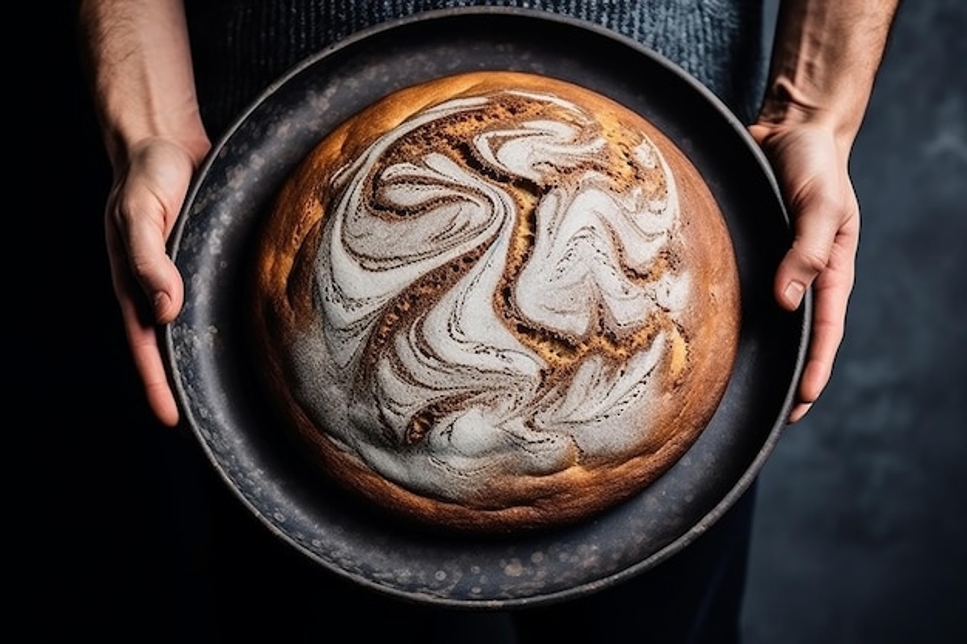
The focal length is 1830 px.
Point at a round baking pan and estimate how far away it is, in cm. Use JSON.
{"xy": [339, 513], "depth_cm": 109.1}
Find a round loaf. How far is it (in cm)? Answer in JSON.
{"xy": [495, 303], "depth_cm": 102.3}
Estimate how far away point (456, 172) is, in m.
1.044
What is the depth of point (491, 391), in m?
1.025
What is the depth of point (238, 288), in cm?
112.2
